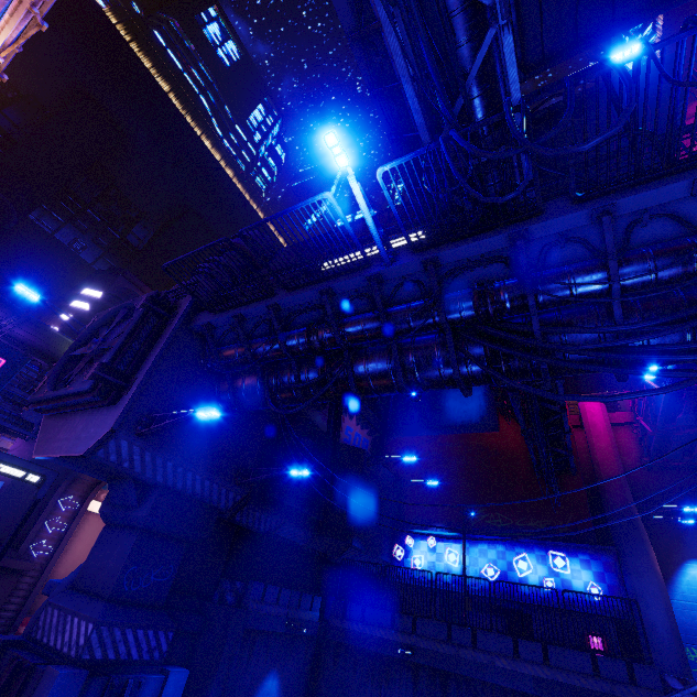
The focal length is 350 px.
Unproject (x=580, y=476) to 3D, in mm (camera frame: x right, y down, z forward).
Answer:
(14214, 7812, 21532)

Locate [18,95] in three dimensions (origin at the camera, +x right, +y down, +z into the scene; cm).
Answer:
(-6109, -4685, 6523)

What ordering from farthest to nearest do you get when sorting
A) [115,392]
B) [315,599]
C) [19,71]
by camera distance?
1. [19,71]
2. [315,599]
3. [115,392]

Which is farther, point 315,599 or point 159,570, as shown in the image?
point 315,599

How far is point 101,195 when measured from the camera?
75.5 metres

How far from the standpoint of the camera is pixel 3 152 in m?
60.3

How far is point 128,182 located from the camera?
77.7 meters

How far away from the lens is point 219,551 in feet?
49.0

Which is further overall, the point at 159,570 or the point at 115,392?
the point at 159,570

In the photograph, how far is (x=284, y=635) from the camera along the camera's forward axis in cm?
1474

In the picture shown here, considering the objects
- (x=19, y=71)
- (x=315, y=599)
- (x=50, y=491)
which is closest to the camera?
(x=315, y=599)

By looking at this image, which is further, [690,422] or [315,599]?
[690,422]

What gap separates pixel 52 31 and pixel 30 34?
63191 millimetres

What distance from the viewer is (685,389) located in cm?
1746

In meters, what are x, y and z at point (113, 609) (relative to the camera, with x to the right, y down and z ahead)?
(-6.74, 7.50, 10.15)

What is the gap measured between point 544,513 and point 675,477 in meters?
10.8

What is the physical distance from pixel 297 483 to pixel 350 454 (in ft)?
16.8

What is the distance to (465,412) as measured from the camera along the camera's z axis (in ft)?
91.6

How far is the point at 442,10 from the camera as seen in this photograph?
5.79 meters

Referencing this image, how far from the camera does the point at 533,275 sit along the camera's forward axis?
7299 mm

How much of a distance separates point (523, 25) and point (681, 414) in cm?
2052

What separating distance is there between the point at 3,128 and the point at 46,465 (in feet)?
234

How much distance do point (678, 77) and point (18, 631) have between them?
1477 inches
